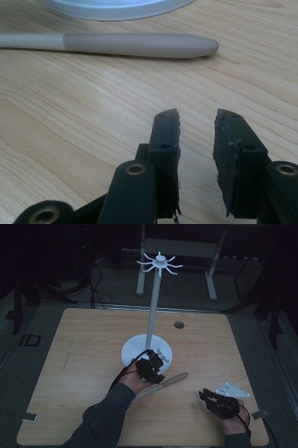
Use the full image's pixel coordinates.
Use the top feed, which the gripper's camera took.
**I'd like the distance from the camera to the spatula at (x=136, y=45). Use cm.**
19.0 centimetres

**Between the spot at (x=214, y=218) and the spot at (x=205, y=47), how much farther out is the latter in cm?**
6.0 centimetres

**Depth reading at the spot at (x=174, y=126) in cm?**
9.0 centimetres

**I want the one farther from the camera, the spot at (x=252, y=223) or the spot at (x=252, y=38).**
the spot at (x=252, y=38)

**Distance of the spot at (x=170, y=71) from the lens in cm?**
18.8 centimetres

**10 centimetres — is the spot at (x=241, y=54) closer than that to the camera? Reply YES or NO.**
NO

